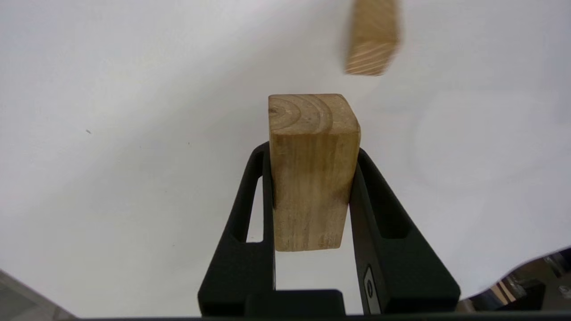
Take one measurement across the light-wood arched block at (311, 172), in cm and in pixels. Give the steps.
Actual span ~ 2.9 cm
Edges: (271, 173), (355, 171)
Span in pixels = sqrt((355 - 271)**2 + (173 - 171)**2) = 84 px
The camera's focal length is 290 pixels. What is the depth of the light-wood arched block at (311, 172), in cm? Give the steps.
Distance = focal length * actual span / span in pixels = 290 * 2.9 / 84 = 10.0 cm
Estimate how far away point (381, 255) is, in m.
0.070
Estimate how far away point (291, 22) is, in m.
0.176
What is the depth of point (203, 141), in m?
0.215
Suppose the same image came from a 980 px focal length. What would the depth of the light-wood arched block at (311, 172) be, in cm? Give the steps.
Distance = focal length * actual span / span in pixels = 980 * 2.9 / 84 = 33.8 cm
